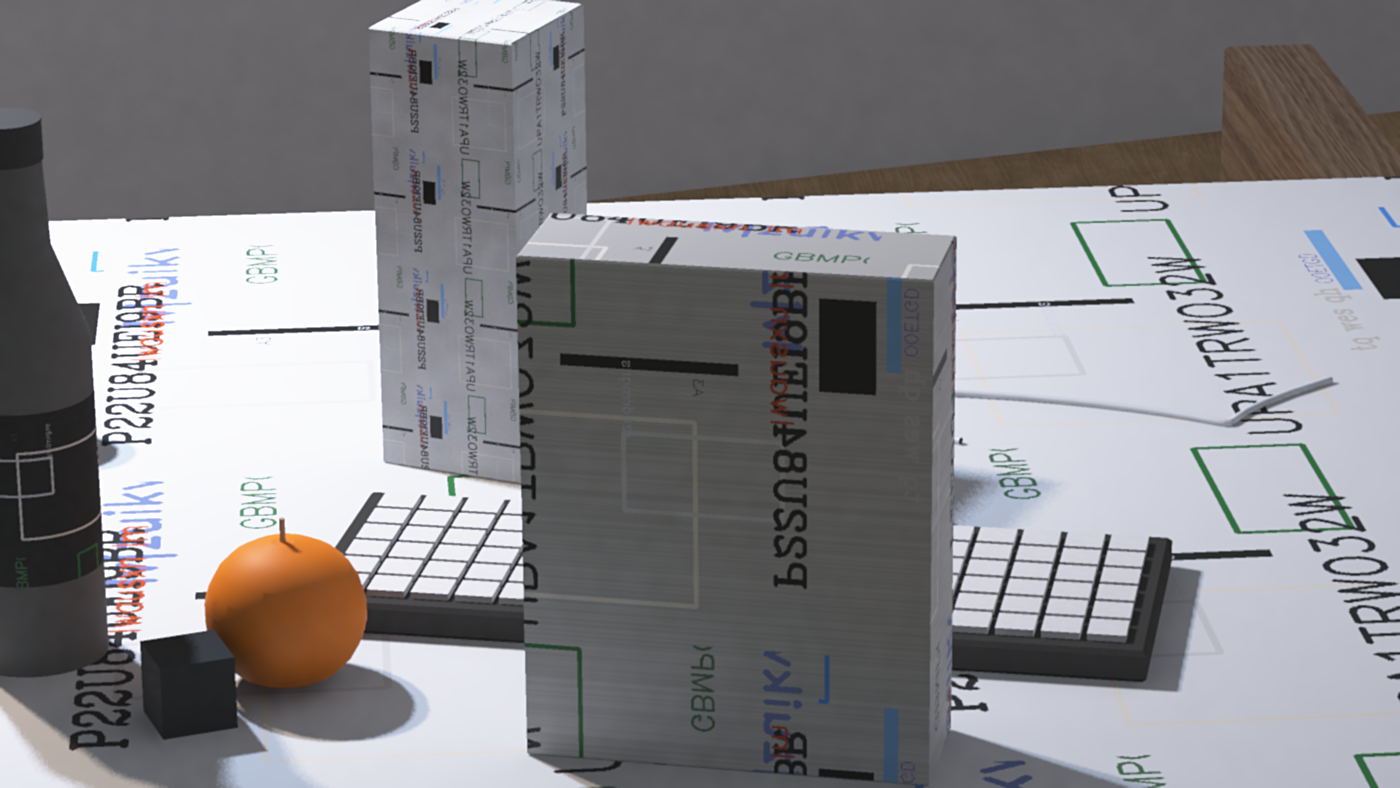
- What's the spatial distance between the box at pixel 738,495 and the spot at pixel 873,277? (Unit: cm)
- I get 10 cm.
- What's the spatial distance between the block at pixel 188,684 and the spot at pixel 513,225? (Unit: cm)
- I get 32 cm.
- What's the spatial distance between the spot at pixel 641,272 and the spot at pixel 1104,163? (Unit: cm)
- I get 394 cm.
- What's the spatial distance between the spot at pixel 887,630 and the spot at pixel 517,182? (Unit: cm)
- I get 37 cm.
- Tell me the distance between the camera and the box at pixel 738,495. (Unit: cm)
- 174 cm, roughly.
